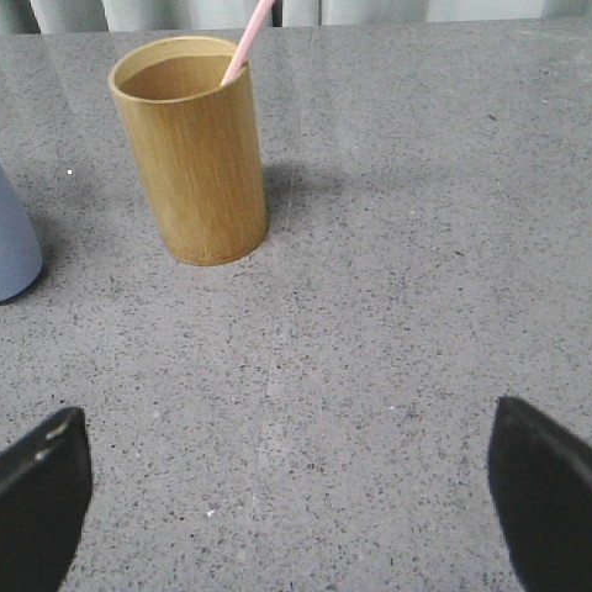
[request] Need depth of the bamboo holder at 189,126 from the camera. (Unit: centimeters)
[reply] 34.1 centimeters
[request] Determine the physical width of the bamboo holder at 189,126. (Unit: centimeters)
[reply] 7.6 centimeters
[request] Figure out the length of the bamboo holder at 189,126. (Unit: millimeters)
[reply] 146 millimeters
